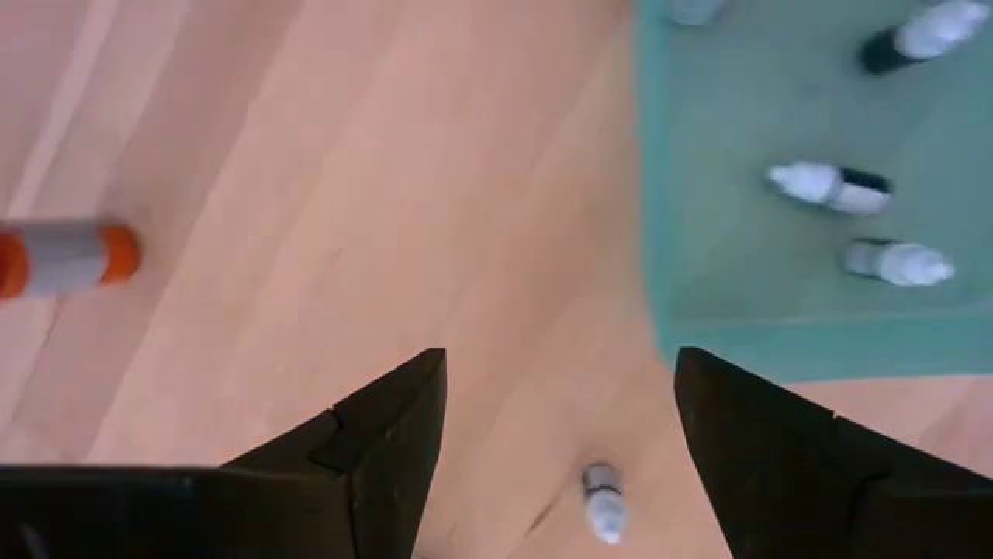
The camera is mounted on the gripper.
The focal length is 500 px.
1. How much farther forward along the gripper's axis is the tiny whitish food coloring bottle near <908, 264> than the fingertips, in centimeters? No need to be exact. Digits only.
11
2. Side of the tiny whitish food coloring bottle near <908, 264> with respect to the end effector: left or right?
right
